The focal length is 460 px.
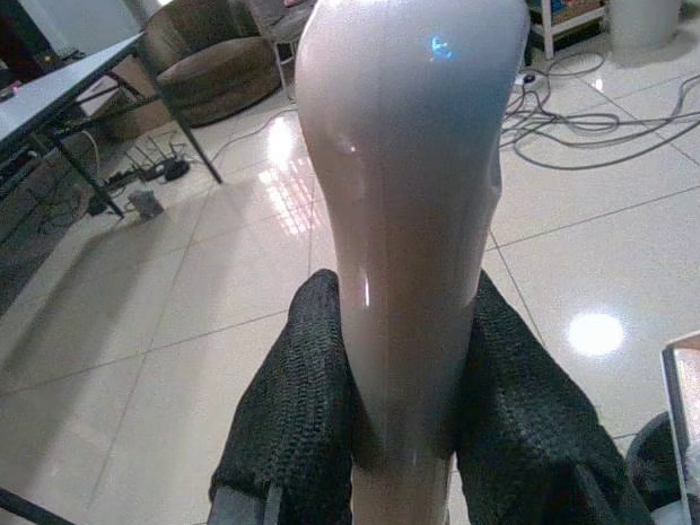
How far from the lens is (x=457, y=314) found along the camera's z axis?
0.197 ft

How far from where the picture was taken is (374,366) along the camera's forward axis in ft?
0.20

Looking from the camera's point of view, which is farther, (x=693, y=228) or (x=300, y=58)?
(x=693, y=228)

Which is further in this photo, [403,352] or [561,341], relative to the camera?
[561,341]

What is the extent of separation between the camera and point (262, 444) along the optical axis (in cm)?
5.3

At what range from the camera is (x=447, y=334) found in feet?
0.20

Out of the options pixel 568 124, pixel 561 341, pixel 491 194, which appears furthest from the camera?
pixel 568 124

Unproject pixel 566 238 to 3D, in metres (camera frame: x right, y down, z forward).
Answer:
(0.456, -0.049, 0.950)

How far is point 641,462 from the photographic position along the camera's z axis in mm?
464

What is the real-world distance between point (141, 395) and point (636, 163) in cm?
126.7

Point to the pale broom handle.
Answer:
(410, 216)

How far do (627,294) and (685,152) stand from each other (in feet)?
1.40

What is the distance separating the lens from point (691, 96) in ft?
3.67

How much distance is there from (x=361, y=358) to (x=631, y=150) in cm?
123.5

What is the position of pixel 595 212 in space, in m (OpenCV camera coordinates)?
(0.531, -0.107, 0.971)

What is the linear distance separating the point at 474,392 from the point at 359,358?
16 millimetres

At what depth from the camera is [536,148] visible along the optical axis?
47.45 inches

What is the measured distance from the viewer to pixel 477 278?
6.1 cm
